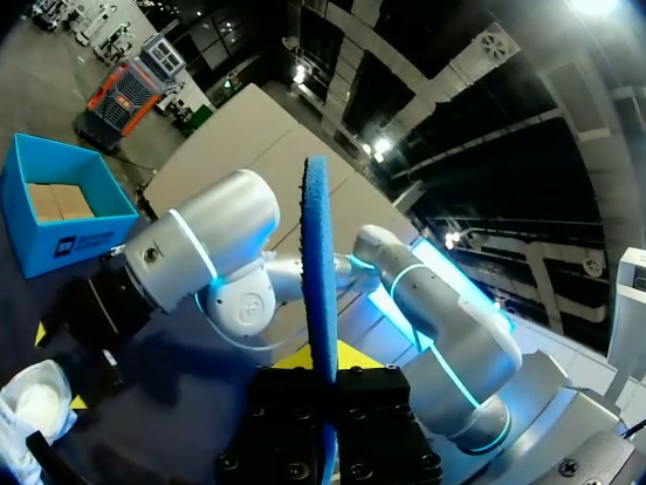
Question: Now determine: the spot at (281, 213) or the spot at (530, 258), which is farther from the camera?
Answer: spot at (530, 258)

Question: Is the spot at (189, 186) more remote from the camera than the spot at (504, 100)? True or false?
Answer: false

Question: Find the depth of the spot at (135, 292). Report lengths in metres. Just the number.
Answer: 0.19

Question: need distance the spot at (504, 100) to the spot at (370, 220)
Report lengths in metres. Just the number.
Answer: 4.55

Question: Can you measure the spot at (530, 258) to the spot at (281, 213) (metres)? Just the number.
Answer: 7.18

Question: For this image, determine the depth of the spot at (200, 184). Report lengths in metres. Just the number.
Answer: 2.24

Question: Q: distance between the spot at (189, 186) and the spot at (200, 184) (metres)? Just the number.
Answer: 0.14

